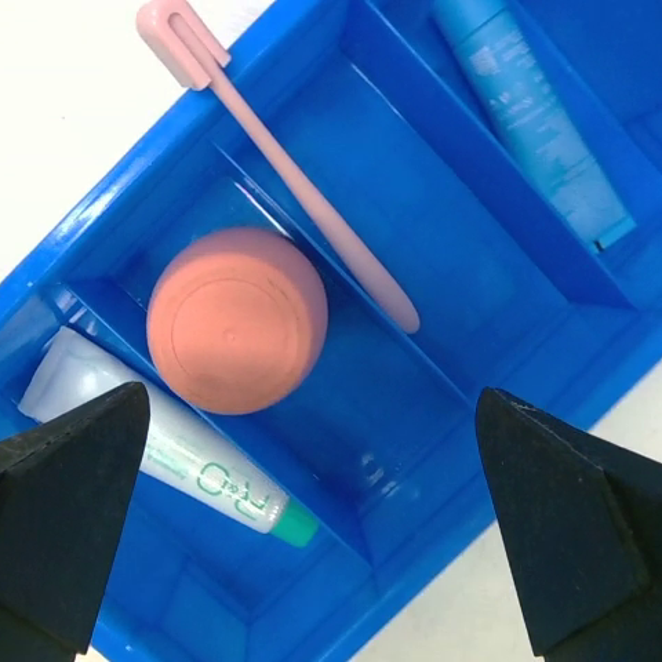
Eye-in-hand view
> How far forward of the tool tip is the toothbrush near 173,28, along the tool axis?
About 9.7 cm.
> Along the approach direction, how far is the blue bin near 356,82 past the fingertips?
About 18.4 cm.
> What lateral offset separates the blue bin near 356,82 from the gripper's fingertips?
Right: 2.0 cm.
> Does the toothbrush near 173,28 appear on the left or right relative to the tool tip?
Left.
